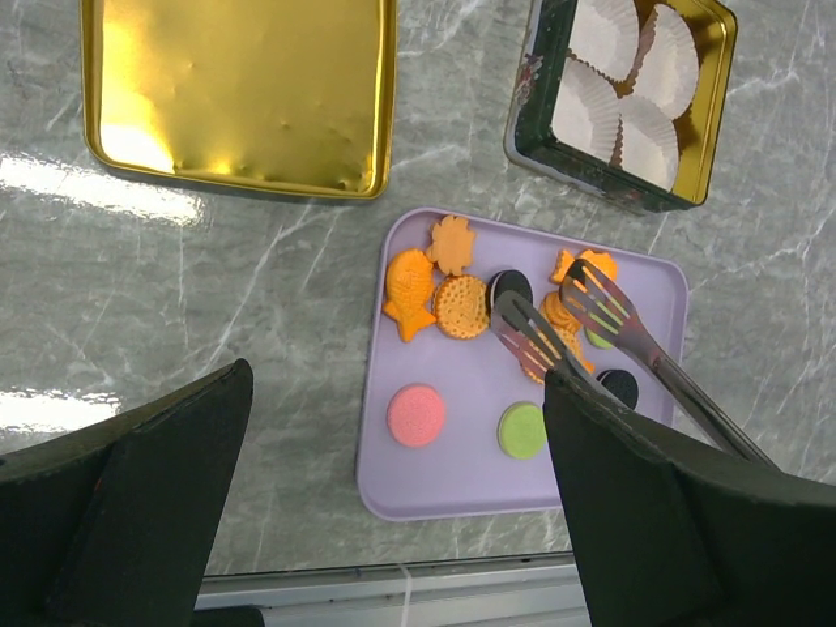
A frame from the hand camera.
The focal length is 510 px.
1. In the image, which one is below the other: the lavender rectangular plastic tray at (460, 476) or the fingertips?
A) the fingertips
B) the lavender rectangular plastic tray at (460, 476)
B
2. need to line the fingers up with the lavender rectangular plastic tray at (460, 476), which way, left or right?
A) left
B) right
B
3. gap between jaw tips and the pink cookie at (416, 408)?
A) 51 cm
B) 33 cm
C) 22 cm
C
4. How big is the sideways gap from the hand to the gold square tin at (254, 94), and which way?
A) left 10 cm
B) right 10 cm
A
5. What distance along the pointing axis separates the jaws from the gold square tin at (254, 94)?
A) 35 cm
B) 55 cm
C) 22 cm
C
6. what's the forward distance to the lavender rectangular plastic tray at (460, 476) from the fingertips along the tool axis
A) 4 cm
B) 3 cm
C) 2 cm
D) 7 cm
D
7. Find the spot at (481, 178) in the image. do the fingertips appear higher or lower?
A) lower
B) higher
A
